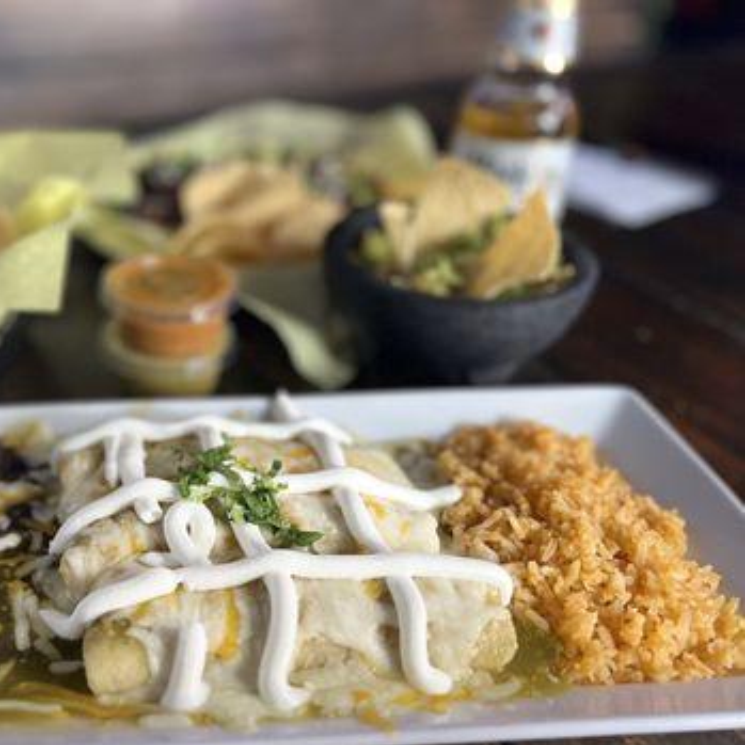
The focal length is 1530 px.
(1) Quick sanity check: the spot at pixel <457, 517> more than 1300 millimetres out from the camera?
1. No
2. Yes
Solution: 1.
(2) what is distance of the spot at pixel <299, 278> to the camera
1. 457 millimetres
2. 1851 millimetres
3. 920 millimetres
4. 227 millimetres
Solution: 3.
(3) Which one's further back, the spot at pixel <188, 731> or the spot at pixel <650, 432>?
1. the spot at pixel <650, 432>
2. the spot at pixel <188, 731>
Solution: 1.
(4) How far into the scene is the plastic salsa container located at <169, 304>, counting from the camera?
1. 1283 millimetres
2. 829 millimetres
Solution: 2.
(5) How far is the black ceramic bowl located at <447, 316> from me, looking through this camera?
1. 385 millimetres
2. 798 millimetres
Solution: 2.
